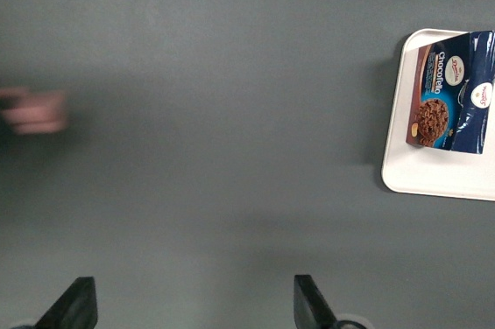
### to get to the cookie box at pixel (451, 94), which way does the gripper go and how far on each axis
Round it.
Shift 31 centimetres to the right, 10 centimetres up and 28 centimetres forward.

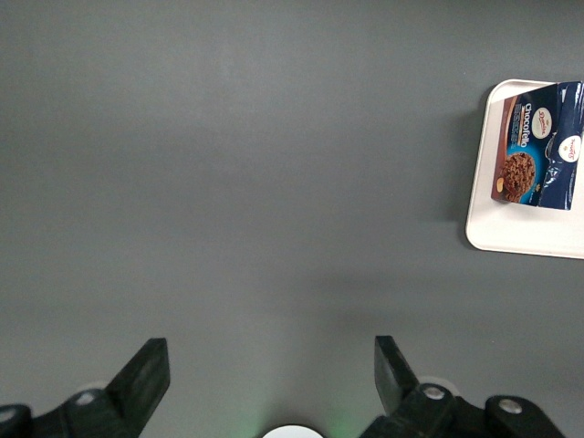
### to get to the dark-blue cookie box at pixel (538, 147), which way does the gripper go and how far on each axis
Round it.
Shift 30 centimetres to the right, 10 centimetres up and 27 centimetres forward.

